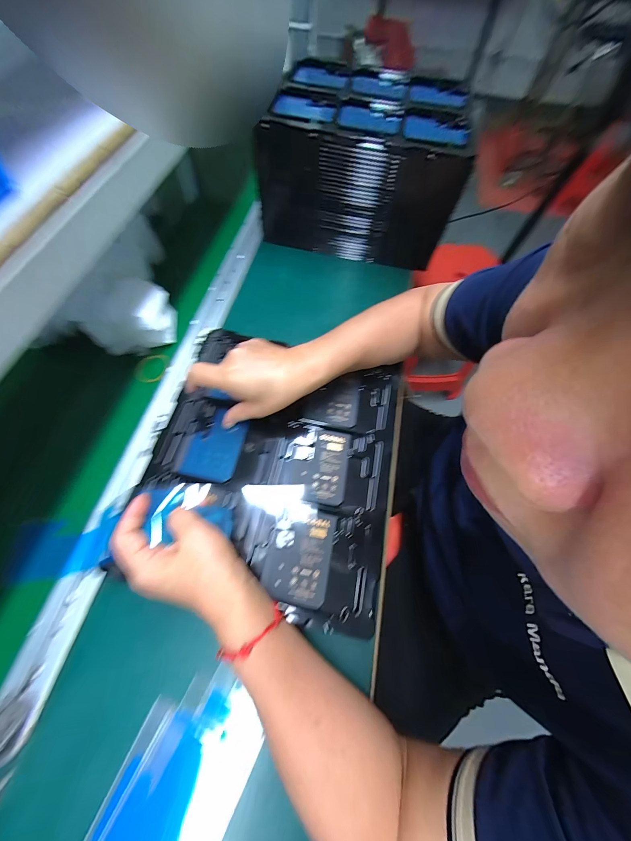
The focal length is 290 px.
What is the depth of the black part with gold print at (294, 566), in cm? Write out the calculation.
Edges: (316, 510), (303, 608)
Actual size: about 10.4 cm
Size in the image = sqrt((316 - 303)^2 + (608 - 510)^2) = 99 px
Depth = focal length * actual size / size in the image = 290 * 10.4 / 99 = 30.5 cm
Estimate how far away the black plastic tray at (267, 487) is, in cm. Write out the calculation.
Edges: (361, 371), (359, 639)
Actual size: about 31.4 cm
Size in the image = sqrt((361 - 359)^2 + (639 - 371)^2) = 268 px
Depth = focal length * actual size / size in the image = 290 * 31.4 / 268 = 34.0 cm
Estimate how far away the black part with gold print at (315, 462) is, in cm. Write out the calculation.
Edges: (270, 478), (344, 497)
Actual size: about 9.3 cm
Size in the image = sqrt((344 - 270)^2 + (497 - 478)^2) = 76 px
Depth = focal length * actual size / size in the image = 290 * 9.3 / 76 = 35.5 cm
